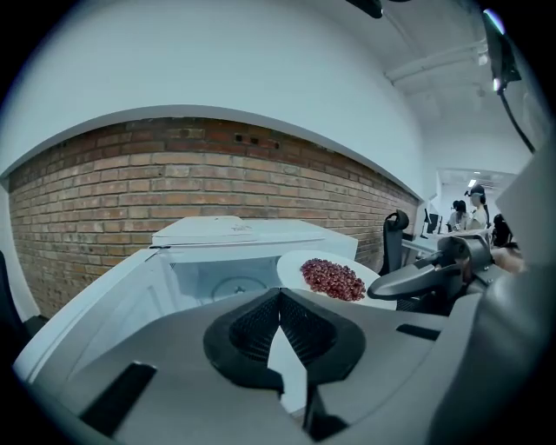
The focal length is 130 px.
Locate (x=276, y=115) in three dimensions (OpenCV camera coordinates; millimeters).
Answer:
(-2, -451, 452)

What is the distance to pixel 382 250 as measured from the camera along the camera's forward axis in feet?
4.199

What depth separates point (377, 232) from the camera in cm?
114.5

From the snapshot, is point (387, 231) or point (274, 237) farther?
point (387, 231)

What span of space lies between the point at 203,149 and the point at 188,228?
436 millimetres

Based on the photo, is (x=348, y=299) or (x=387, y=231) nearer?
(x=348, y=299)

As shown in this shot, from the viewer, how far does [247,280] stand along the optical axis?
0.447 metres

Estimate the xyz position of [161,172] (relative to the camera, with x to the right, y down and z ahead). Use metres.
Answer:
(-0.500, -0.222, 0.435)

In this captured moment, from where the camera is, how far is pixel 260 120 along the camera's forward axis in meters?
0.471

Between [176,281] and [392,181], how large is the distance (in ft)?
5.897

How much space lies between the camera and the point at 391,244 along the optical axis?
2.699 ft

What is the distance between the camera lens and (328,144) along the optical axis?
63.6cm

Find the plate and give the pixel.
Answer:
[300,262]

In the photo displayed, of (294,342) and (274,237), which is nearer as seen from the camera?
(294,342)

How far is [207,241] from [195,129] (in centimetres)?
57.0

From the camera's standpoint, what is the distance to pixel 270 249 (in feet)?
0.826

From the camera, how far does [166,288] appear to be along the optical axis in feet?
0.580

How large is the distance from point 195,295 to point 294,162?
2.363ft
